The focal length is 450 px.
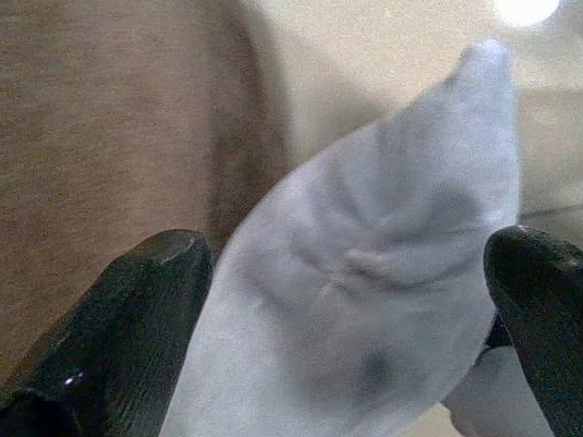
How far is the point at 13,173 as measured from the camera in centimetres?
19.5

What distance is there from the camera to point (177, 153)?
213 mm

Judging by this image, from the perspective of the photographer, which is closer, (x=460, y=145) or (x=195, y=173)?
(x=460, y=145)

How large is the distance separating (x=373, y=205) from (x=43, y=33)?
16.6cm

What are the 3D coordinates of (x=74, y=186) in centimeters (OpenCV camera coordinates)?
(-9.4, -1.4, 19.7)

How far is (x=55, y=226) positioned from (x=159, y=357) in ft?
0.467

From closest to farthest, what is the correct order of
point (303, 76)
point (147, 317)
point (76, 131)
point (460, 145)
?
point (147, 317) → point (460, 145) → point (76, 131) → point (303, 76)

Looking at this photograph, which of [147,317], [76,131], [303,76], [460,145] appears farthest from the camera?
[303,76]

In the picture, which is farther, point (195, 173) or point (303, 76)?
point (303, 76)

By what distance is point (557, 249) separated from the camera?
0.082m

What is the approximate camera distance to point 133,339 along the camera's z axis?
68mm

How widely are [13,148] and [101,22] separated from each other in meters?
0.069

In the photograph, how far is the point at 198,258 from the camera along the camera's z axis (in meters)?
0.098

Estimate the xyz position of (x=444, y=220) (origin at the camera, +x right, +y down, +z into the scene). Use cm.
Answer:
(4.8, 0.1, 13.8)

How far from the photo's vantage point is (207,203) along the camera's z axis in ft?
0.724

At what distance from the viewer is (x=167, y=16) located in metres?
0.221

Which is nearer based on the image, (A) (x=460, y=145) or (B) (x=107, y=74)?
(A) (x=460, y=145)

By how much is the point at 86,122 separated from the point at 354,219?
128mm

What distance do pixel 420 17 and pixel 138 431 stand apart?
0.593 meters

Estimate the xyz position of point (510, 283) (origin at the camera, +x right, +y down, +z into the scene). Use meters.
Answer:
(0.046, 0.014, 0.092)

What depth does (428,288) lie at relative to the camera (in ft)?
0.468

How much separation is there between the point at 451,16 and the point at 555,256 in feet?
1.823

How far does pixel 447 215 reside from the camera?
13.8 centimetres
